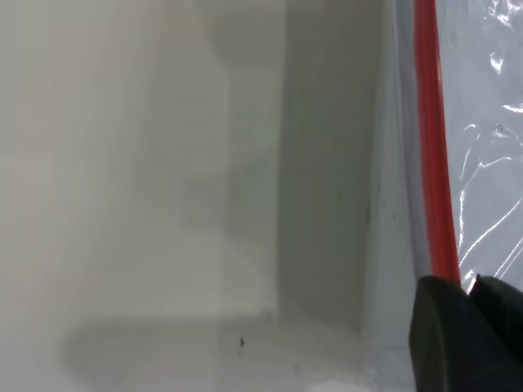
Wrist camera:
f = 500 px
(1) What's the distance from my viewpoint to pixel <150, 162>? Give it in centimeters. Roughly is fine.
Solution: 26
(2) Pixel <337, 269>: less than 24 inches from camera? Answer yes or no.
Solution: yes
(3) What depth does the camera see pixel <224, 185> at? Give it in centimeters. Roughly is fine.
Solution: 26
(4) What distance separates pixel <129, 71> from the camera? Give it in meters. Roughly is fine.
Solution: 0.27
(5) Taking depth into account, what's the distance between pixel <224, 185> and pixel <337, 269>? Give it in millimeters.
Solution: 75
